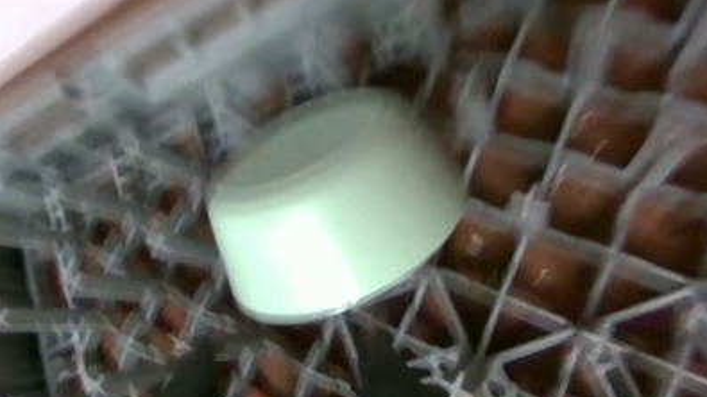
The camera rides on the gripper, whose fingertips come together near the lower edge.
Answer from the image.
Q1. Would a 6.1 centimetres advance of the TCP along its approach vector fall short of the small bowl located at column 339, row 195?
A1. Yes

